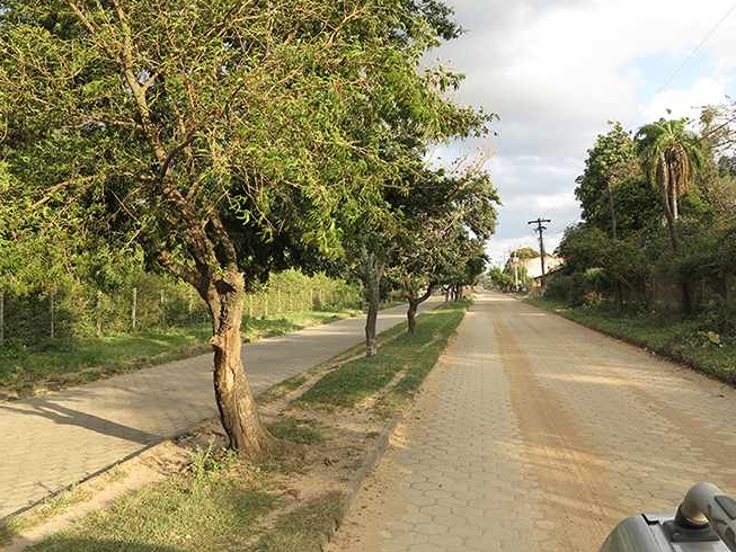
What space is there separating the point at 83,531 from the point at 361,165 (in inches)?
137

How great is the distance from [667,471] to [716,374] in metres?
6.84

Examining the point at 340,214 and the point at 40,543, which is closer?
the point at 40,543

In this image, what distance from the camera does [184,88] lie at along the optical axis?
4.33 metres

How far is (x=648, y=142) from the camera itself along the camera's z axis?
2544cm

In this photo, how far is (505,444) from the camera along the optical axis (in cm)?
713

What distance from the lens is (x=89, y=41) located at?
4.52 meters

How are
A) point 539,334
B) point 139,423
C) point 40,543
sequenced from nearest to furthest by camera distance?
1. point 40,543
2. point 139,423
3. point 539,334

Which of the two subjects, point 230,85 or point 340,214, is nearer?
point 230,85

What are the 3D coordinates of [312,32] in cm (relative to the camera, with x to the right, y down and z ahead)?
(-56, -246, 585)

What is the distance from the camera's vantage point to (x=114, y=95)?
15.9ft

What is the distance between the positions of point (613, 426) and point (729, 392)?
3841 millimetres

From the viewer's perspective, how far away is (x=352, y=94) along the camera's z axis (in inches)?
193

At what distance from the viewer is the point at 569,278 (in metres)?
43.6

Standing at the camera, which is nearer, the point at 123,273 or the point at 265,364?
the point at 123,273

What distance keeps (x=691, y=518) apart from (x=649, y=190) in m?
38.1

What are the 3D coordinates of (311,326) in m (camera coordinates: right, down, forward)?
(-2.87, 2.54, 29.92)

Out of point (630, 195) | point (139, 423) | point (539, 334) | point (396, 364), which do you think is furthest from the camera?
point (630, 195)

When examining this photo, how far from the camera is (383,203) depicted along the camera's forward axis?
20.0 ft

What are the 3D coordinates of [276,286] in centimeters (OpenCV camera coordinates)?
(-493, 57, 3161)

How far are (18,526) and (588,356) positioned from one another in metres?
14.2

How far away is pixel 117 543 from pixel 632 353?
15414 mm

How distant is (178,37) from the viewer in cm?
436
